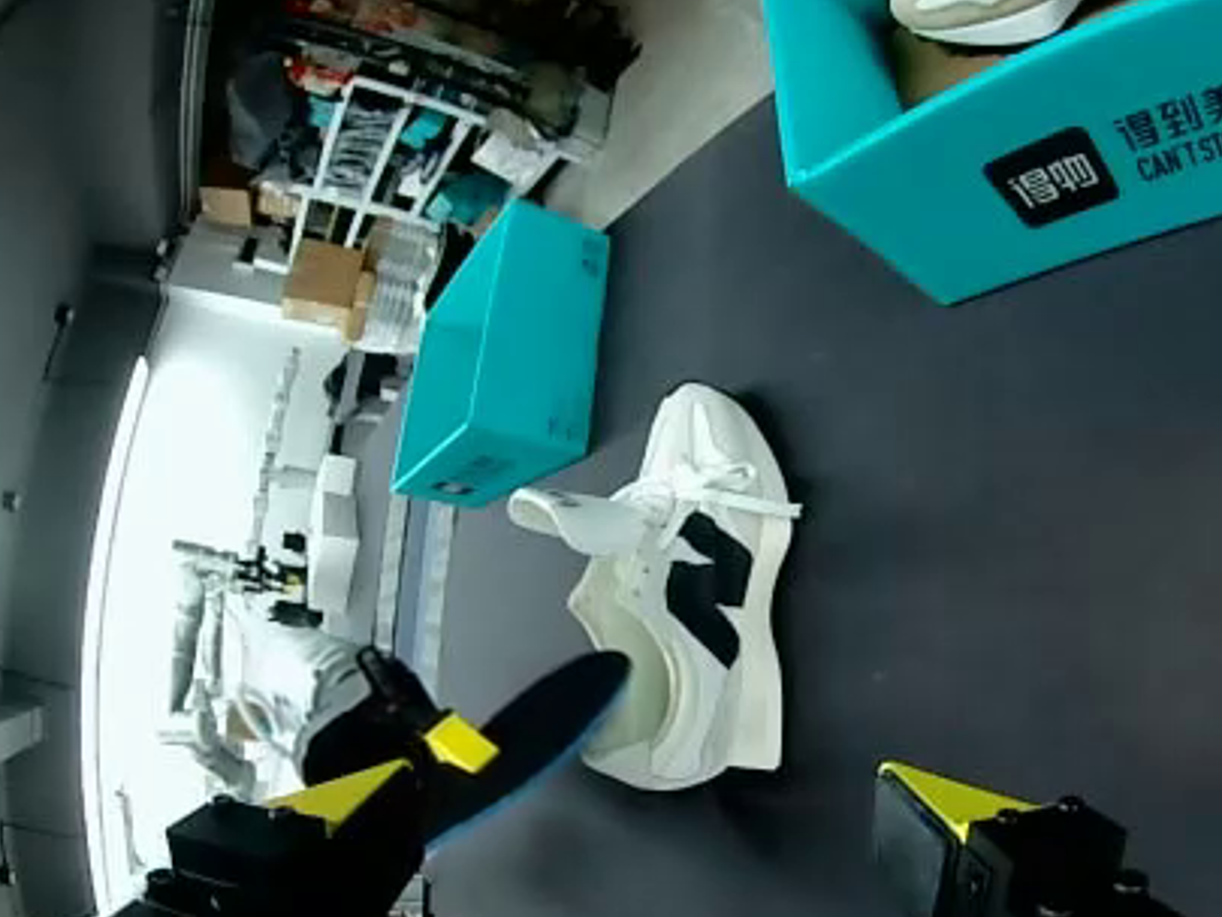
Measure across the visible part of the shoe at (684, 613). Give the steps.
True span: about 20.9 cm
Edge pixels: (641, 468), (730, 765)
Span in pixels = sqrt((730 - 641)^2 + (765 - 468)^2) = 310 px
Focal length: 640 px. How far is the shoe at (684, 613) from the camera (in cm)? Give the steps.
Distance from the camera = focal length * true span / span in pixels = 640 * 20.9 / 310 = 43.1 cm
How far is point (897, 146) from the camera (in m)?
0.22
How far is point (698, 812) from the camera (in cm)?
44.9
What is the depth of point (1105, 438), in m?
0.25
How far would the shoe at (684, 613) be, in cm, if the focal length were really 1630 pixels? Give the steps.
Distance from the camera = focal length * true span / span in pixels = 1630 * 20.9 / 310 = 109.9 cm
